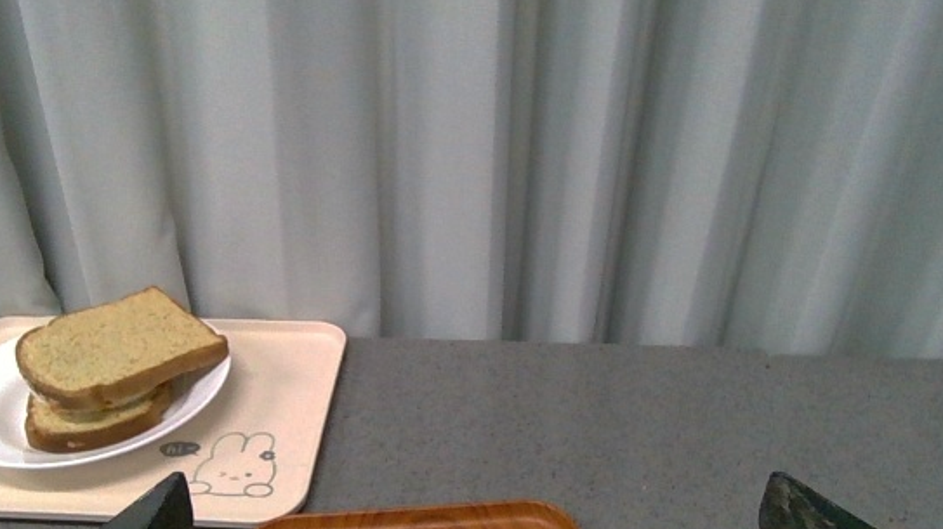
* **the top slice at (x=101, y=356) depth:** 20.8 inches
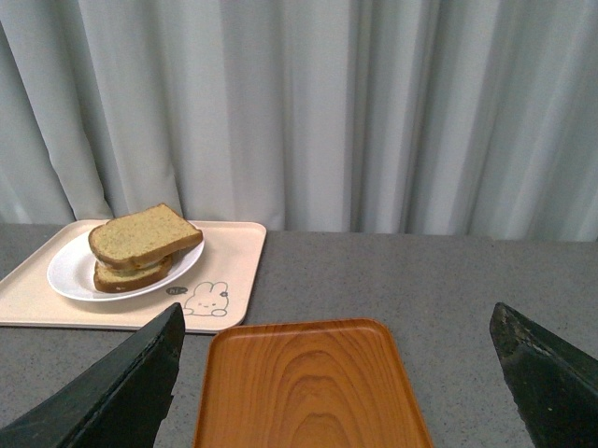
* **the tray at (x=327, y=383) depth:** 16.0 inches
